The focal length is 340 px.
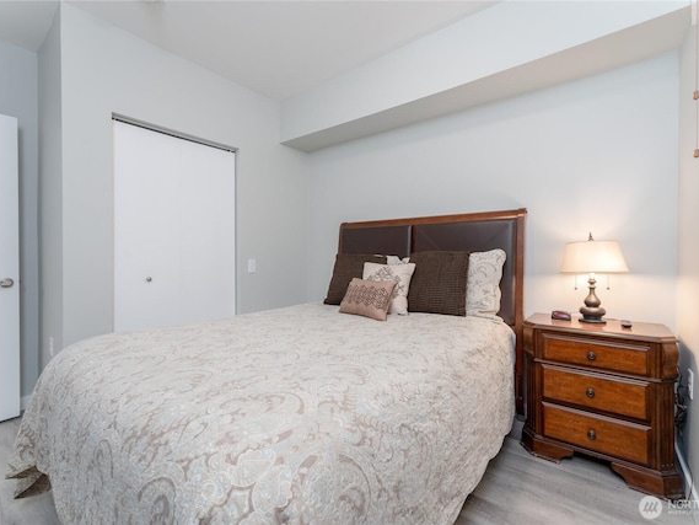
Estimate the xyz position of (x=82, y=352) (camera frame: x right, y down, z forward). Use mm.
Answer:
(-1087, 367, 1431)

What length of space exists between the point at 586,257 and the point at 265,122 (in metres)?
2.94

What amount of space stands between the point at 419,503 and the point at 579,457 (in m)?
1.41

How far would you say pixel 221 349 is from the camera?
143cm

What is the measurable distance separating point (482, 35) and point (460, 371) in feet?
6.93

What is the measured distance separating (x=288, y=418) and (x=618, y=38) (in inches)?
96.8

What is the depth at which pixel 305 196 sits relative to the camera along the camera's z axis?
12.5ft

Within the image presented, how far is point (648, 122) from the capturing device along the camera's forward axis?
78.4 inches

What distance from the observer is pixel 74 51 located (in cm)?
222

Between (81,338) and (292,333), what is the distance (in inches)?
60.7

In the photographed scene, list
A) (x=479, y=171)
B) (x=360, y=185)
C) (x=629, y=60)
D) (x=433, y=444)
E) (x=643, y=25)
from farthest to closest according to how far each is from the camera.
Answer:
(x=360, y=185) > (x=479, y=171) > (x=629, y=60) > (x=643, y=25) > (x=433, y=444)

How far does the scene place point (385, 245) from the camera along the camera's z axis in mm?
2996

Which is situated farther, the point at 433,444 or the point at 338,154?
the point at 338,154

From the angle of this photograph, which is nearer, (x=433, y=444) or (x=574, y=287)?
(x=433, y=444)

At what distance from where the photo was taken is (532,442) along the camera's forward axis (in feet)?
6.43

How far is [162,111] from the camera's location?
2.64 meters

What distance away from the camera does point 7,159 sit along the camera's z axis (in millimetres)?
2467

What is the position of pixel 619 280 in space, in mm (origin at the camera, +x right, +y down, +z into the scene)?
(1685, 115, 2086)

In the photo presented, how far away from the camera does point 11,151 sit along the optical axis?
2478mm

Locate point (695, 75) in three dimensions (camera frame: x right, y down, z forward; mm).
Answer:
(1701, -916, 1633)

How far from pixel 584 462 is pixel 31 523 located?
105 inches

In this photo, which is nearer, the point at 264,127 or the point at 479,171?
the point at 479,171

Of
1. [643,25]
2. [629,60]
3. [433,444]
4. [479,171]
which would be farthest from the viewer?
[479,171]
